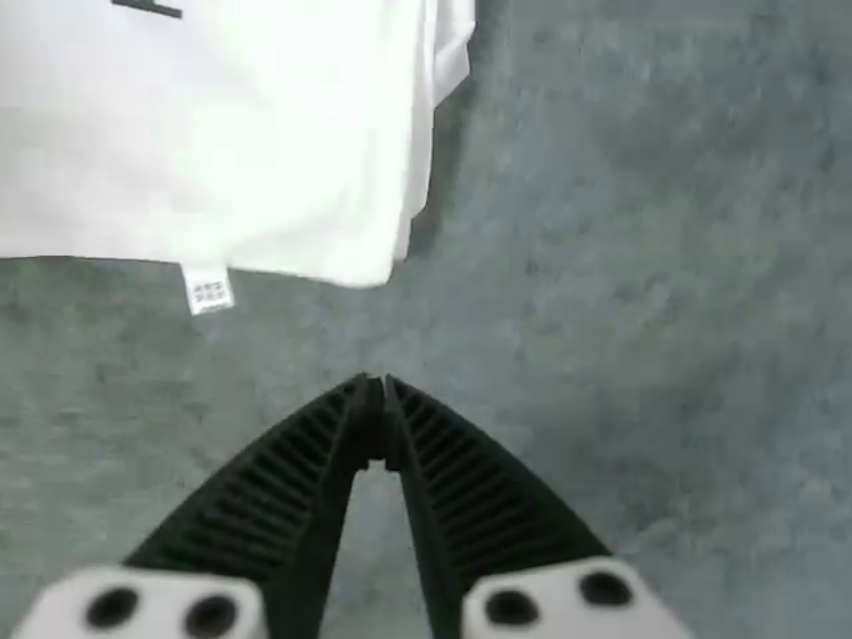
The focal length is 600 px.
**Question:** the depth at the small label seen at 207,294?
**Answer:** 0.225 metres.

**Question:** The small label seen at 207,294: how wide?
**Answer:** Around 0.017 metres across.

